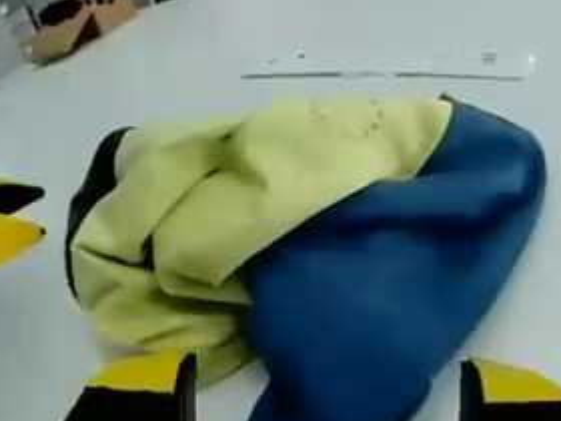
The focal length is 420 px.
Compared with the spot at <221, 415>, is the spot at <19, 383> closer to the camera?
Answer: no
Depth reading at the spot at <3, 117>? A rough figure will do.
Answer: Somewhere near 31 in.
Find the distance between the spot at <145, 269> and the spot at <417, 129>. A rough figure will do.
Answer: Just about 6 in.
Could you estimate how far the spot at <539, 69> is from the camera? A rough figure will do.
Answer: 11 in, roughly.
